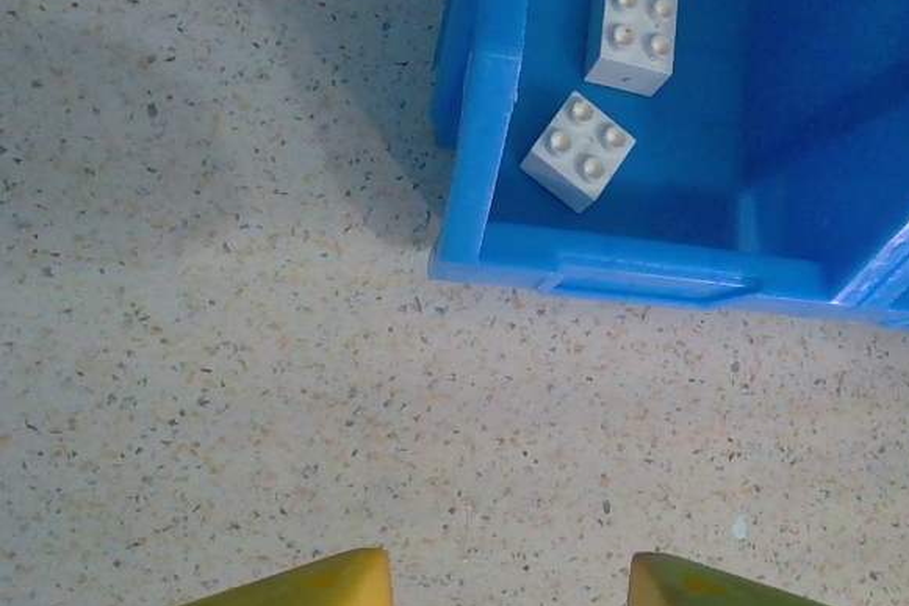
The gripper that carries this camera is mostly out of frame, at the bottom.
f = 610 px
- In the gripper frame, how far must I translate up or down so I'm aligned with the blue tray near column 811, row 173? Give it in cm. Number only. Count down as positive.
= -3.3
- find the forward offset of the blue tray from the fingertips along the approach axis
Give it in cm. Number only.
= 16.9
- Determine the left-right offset of the blue tray from the fingertips. Give it in cm. Number only. Use signs: + is right.
= +11.2
